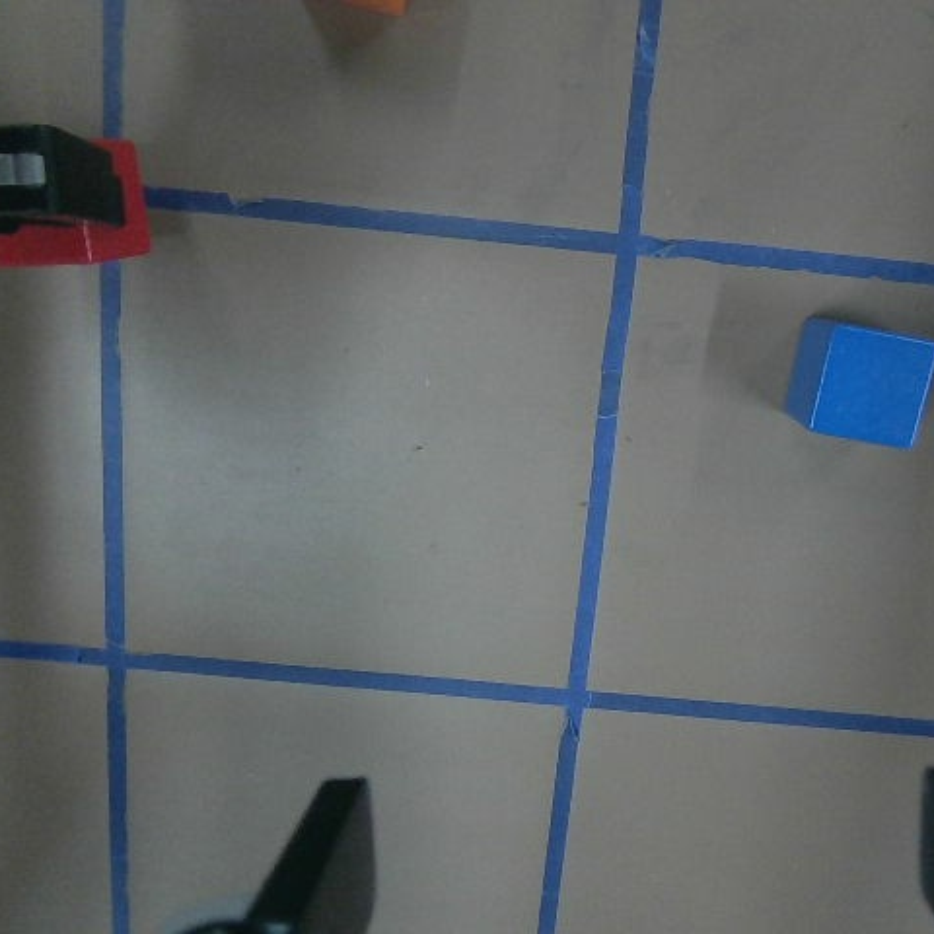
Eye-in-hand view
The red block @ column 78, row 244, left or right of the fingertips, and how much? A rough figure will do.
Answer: Left by 0.21 metres.
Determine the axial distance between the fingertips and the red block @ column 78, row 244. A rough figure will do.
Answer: 0.20 metres.
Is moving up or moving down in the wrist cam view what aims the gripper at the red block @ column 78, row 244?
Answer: Up.
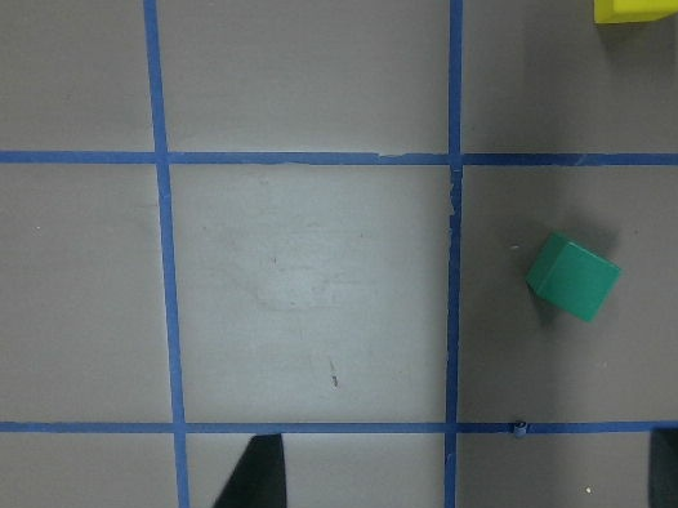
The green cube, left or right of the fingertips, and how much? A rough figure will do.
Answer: Right by 0.10 metres.
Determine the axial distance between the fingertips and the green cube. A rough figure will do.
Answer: 0.29 metres.
